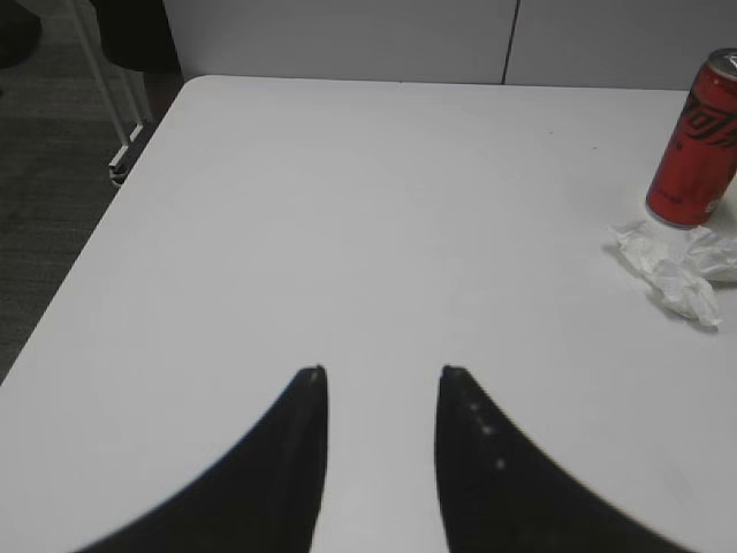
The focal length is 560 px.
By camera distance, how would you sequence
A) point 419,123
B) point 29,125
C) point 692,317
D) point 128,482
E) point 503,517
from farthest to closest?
point 29,125, point 419,123, point 692,317, point 128,482, point 503,517

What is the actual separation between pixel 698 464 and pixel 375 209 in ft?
1.051

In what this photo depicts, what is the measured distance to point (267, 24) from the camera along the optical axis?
66.7cm

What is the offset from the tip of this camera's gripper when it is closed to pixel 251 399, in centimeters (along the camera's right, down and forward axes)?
(-8.5, 6.4, 27.0)

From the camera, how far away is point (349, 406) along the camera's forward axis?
0.386m

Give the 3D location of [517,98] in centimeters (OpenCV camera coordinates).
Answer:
(17.4, -19.2, 67.5)

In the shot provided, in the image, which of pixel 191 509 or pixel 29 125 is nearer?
pixel 191 509

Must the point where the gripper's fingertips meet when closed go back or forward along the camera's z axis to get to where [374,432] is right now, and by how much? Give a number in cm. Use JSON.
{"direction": "forward", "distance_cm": 25.3}

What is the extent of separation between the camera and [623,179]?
1.863ft

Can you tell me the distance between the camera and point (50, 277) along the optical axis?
4.707 feet

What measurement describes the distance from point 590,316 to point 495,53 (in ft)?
1.213

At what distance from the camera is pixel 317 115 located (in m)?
0.648

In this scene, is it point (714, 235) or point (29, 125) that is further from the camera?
point (29, 125)

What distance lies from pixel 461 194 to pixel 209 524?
50.5 cm

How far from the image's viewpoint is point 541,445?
36.7 centimetres

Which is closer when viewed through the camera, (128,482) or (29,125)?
(128,482)

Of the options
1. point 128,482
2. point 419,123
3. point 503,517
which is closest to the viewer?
point 503,517

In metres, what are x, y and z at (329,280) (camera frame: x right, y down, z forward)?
(-0.035, 0.017, 0.469)

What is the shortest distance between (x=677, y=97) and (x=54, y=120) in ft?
6.345

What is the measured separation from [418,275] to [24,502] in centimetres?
31.0

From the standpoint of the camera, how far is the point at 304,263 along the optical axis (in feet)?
1.585

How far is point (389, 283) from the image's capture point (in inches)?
18.37

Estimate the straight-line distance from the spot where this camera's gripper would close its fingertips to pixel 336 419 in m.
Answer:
0.271

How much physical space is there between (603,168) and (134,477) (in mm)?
501

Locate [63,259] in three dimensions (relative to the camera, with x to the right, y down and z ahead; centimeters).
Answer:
(-79.8, 0.1, 147.8)

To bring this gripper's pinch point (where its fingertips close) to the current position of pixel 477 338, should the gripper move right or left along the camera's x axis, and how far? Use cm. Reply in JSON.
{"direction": "right", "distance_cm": 7.8}

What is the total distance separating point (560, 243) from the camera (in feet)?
1.650
